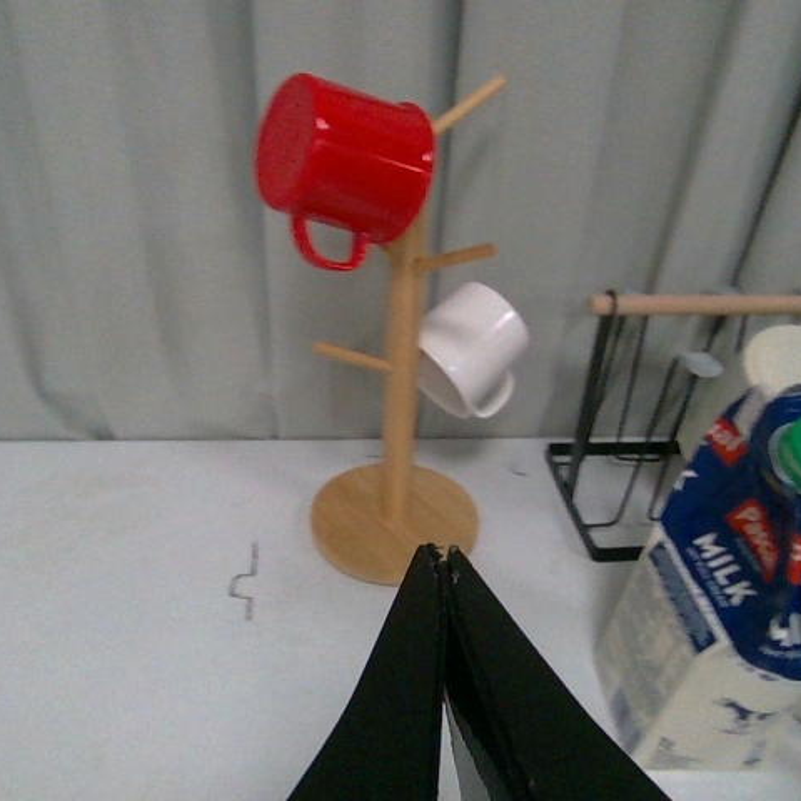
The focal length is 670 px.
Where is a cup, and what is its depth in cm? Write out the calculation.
Location: (344, 159)
Edge pixels: (313, 265), (363, 93)
Apparent size = √((363 − 313)² + (265 − 93)²) = 179 px
Physical size ≈ 8.5 cm
Depth = focal length × physical size / apparent size = 670 × 8.5 / 179 = 31.8 cm
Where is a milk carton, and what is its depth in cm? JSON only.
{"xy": [708, 646], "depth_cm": 29.7}
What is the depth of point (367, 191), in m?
0.33
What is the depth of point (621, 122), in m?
0.44
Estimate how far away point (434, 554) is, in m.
0.10
